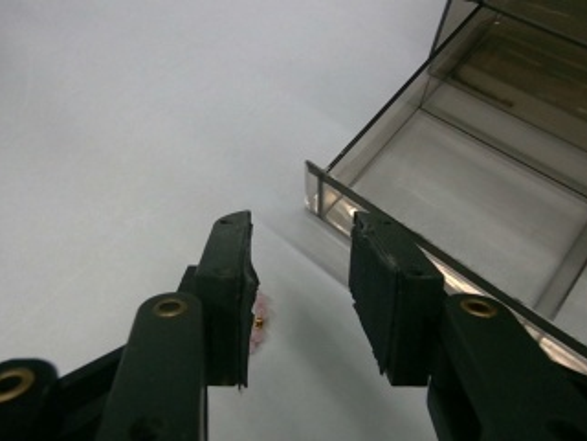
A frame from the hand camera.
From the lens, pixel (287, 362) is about 12 cm away.
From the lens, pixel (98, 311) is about 13 cm away.
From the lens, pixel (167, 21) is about 20 cm away.
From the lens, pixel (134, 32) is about 20 cm away.
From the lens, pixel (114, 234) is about 14 cm away.
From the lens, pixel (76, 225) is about 15 cm away.
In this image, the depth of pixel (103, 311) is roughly 13 cm.
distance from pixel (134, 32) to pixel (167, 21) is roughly 2 cm
